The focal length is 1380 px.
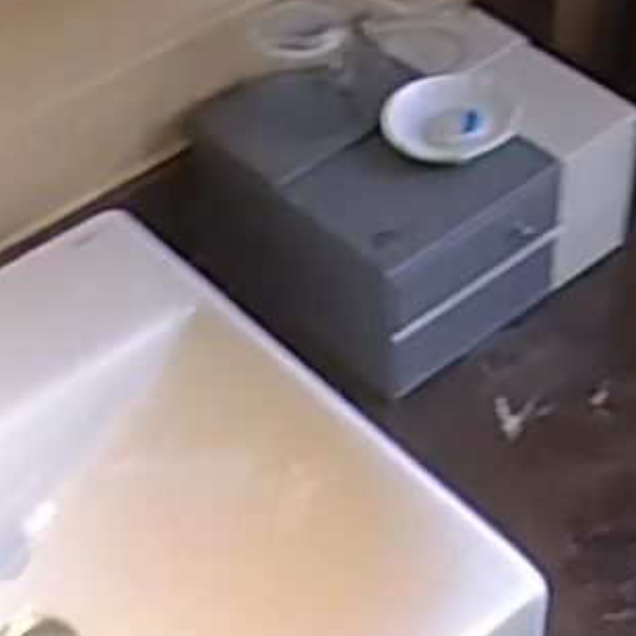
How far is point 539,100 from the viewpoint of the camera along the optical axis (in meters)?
1.057

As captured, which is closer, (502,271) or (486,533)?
(486,533)

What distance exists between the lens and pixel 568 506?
95.0 cm

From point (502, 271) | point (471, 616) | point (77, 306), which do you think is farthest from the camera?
point (502, 271)

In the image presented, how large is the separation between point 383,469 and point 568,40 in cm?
65.4

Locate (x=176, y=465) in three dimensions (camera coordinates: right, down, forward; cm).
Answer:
(-8.9, 9.3, 86.8)

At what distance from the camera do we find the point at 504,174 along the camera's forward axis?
0.984 meters

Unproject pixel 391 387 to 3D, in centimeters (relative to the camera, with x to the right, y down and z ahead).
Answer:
(5.4, 5.1, 101.1)

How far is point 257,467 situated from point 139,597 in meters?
0.111

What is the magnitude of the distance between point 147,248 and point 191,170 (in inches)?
6.10

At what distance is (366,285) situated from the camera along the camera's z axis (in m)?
0.956

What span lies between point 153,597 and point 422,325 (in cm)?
27.8

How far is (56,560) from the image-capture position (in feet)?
2.862

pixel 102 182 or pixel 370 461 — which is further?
pixel 102 182

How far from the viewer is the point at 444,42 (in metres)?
1.081

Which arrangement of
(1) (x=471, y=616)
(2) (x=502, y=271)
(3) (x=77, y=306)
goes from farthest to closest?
(2) (x=502, y=271) > (3) (x=77, y=306) > (1) (x=471, y=616)

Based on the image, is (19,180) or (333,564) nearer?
(333,564)

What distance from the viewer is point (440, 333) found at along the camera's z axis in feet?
3.321

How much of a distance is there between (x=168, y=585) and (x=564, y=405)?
1.072 feet

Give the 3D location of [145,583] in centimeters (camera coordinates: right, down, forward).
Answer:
(-10.8, 16.5, 85.7)

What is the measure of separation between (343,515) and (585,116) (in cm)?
39.3

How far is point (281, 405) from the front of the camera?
0.853m

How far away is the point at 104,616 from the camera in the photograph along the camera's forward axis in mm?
859
